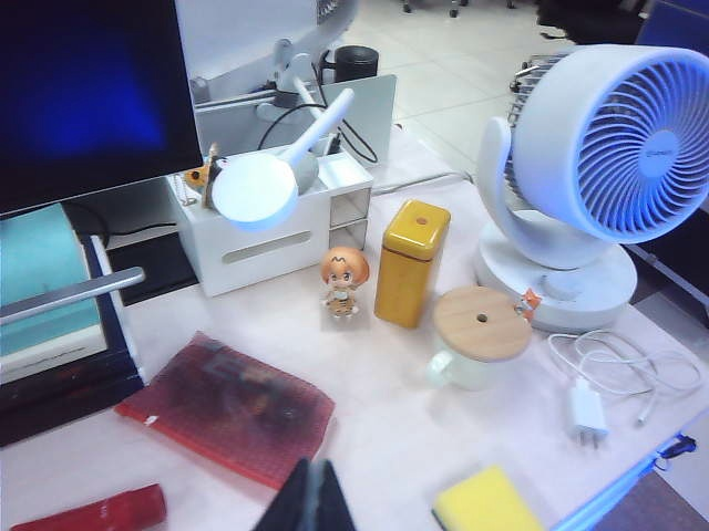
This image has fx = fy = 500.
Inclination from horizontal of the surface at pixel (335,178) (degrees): 1°
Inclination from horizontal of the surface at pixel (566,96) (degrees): 58°
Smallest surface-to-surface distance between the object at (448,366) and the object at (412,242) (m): 0.08 m
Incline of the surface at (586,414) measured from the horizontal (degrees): 3°
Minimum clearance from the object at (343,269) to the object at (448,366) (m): 0.12 m
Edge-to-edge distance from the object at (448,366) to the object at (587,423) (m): 0.08 m
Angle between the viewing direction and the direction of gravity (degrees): 48°
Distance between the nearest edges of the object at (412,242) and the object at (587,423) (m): 0.16 m
